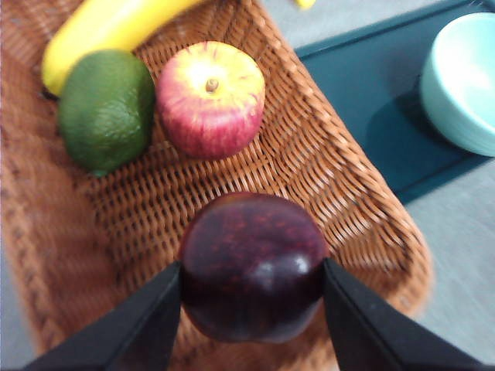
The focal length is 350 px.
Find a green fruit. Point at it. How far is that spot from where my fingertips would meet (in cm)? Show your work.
Where the fingertips would meet: at (256, 270), depth ~ 12.3 cm
Green fruit: at (105, 108), depth ~ 20.9 cm
Ahead = object depth - fingertip depth = 20.9 - 12.3 = 8.6 cm
Right of the fingertips ~ -8.8 cm
Down from the fingertips ~ -7.6 cm
Distance = sqrt(ahead**2 + right**2 + down**2) = sqrt(8.6**2 + (-8.8)**2 + (-7.6)**2) = 14.5 cm
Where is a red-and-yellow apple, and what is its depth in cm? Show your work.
Position in the image: (210, 97)
Opposite edges: (210, 41), (210, 159)
Apparent size = 159 - 41 = 118 px
True size ~ 7.3 cm
Depth = focal length * true size / apparent size = 350 * 7.3 / 118 = 21.7 cm
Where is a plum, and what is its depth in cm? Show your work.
Position in the image: (253, 265)
Opposite edges: (254, 193), (254, 342)
Apparent size = 342 - 193 = 149 px
True size ~ 5.0 cm
Depth = focal length * true size / apparent size = 350 * 5.0 / 149 = 11.7 cm
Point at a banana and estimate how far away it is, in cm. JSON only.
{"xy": [109, 26], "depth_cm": 23.3}
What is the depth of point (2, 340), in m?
0.210
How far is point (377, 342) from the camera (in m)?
0.078
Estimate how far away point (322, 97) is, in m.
0.230
